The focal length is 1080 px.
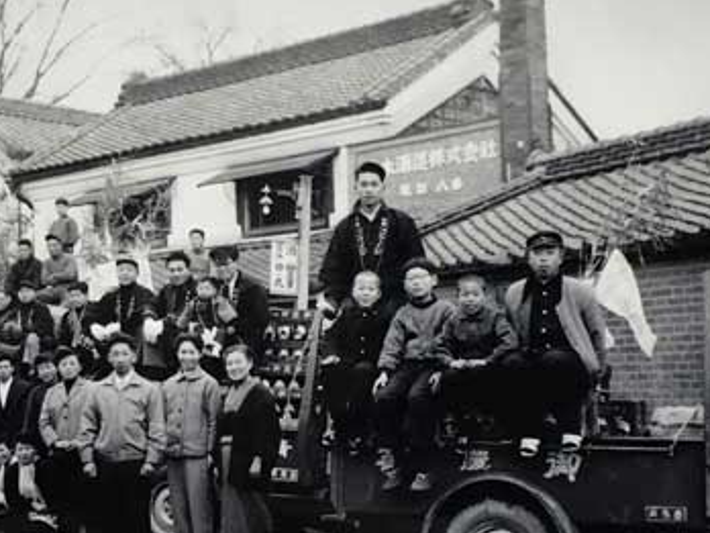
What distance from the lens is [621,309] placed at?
918 cm

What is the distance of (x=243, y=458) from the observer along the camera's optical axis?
8.46 meters

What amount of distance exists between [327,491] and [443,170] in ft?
26.2

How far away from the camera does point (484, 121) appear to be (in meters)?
15.9

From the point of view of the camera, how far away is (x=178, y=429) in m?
8.89

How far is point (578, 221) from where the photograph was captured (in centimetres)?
1255

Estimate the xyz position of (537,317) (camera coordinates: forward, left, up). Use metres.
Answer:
(7.11, -1.18, -0.33)

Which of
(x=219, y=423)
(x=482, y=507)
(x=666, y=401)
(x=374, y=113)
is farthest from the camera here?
(x=374, y=113)

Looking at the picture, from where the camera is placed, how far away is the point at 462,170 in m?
15.7

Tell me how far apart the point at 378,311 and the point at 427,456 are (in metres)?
1.28

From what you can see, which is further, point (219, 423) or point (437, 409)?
point (219, 423)

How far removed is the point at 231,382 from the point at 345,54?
603 inches

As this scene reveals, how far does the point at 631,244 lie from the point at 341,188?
8.16 meters

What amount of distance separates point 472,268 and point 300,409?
179 inches

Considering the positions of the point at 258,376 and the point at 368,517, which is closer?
the point at 368,517

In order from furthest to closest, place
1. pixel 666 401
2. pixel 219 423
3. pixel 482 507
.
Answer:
pixel 666 401, pixel 219 423, pixel 482 507

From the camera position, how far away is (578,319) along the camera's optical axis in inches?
276

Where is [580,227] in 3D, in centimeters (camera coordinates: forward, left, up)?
(1233, -251, 43)

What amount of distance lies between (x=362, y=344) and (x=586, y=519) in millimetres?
2148

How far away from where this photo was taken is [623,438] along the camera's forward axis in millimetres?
6605

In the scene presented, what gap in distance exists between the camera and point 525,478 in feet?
22.4

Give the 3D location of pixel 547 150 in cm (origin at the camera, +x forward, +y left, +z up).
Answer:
(1626, -283, 171)

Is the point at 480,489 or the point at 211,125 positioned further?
the point at 211,125
